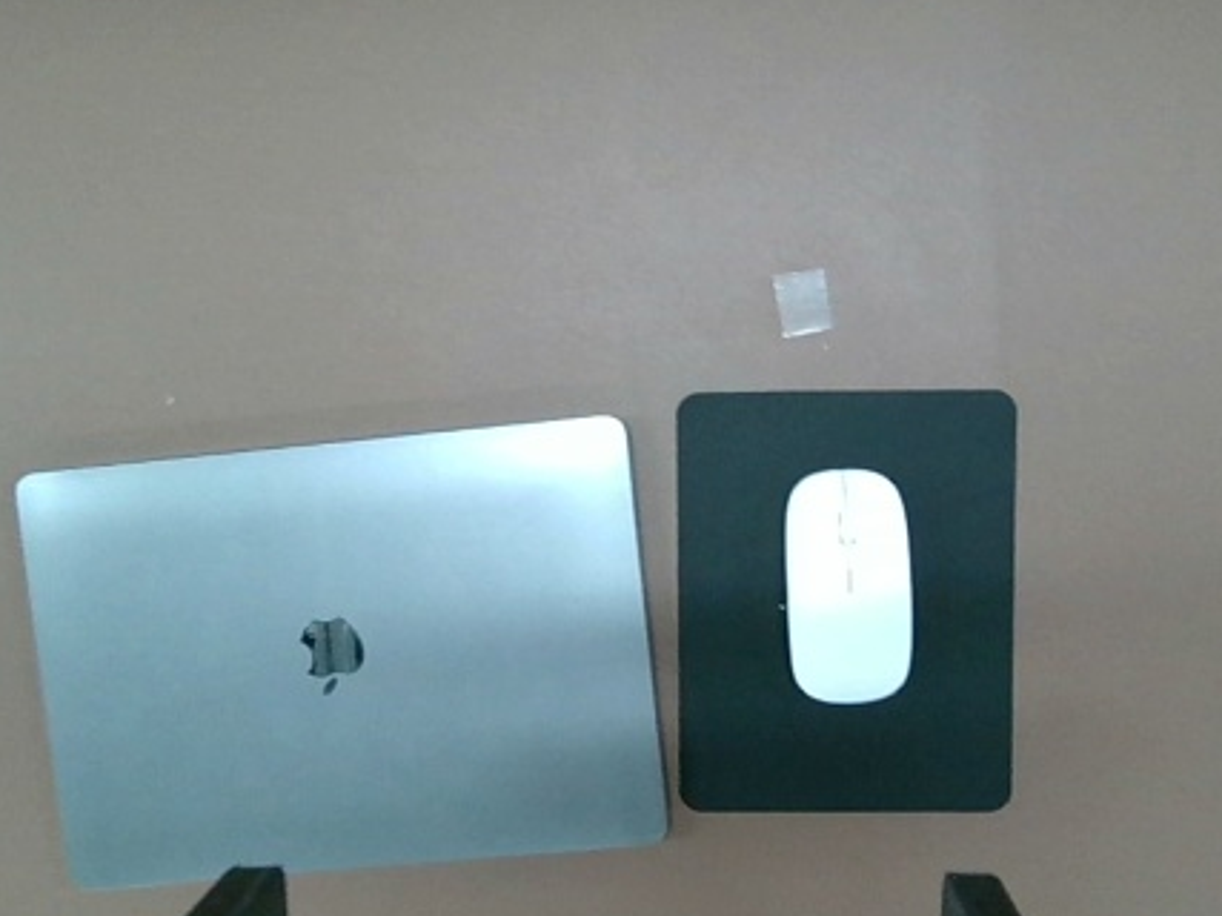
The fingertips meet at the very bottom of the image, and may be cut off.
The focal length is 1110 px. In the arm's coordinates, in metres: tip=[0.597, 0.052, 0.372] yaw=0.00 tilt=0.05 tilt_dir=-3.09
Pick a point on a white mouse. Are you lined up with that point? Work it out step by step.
White mouse: at (845, 516)
Going straight down, the gripper lands at: (706, 535)
Error right in the picture ≈ 0.066 m
Error up in the picture ≈ 0.011 m
Picture right, in the arm's axes = (cos(yaw), sin(yaw)) = (cos(0.00), sin(0.00)) = (1.000, 0.000)
Picture up, in the arm's axes = (-sin(yaw), cos(yaw)) = (0.000, 1.000)
Move = error right * picture right + error up * picture up = 0.066 * (1.000, 0.000) + 0.011 * (0.000, 1.000) = (0.066, 0.011) m
Target = tip + move = (0.597, 0.052) + (0.066, 0.011) = (0.663, 0.063) m
Length of the move = sqrt(0.066^2 + 0.011^2) = 0.067 m
Lined up (within 0.02 m)? 0.067 >= 0.02, so no
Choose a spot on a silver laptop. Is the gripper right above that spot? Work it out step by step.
Silver laptop: at (339, 654)
Going straight down, the gripper lands at: (706, 535)
Error right in the picture ≈ -0.180 m
Error up in the picture ≈ -0.054 m
Picture right, in the arm's axes = (cos(yaw), sin(yaw)) = (cos(0.00), sin(0.00)) = (1.000, 0.000)
Picture up, in the arm's axes = (-sin(yaw), cos(yaw)) = (0.000, 1.000)
Move = error right * picture right + error up * picture up = -0.180 * (1.000, 0.000) + (-0.054) * (0.000, 1.000) = (-0.180, -0.054) m
Target = tip + move = (0.597, 0.052) + (-0.180, -0.054) = (0.417, -0.002) m
Length of the move = sqrt((-0.180)^2 + (-0.054)^2) = 0.188 m
Lined up (within 0.02 m)? 0.188 >= 0.02, so no
